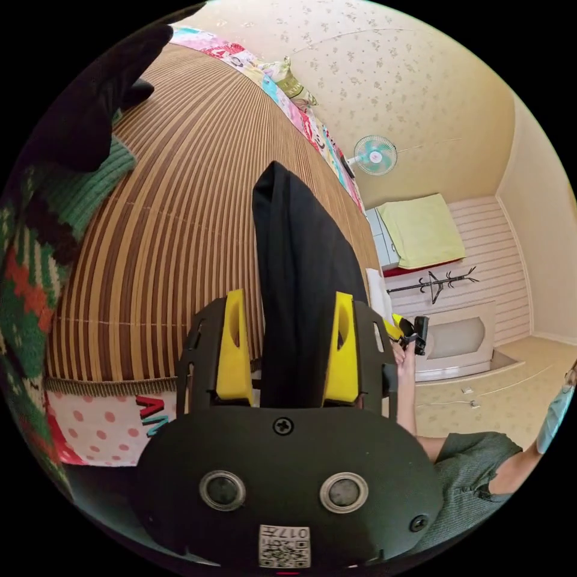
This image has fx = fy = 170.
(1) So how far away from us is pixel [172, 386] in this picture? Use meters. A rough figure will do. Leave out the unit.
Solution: 0.12
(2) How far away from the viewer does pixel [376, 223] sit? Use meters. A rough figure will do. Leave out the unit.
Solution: 2.34
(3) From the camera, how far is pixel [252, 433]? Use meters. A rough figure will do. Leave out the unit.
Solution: 0.04
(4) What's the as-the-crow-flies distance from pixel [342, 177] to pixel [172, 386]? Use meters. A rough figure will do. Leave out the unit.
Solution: 1.42
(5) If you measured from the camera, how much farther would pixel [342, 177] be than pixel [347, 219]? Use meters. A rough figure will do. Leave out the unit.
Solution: 0.24
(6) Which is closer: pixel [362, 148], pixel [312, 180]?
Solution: pixel [312, 180]
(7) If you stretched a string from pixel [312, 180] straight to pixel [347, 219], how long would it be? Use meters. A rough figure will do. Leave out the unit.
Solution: 0.35
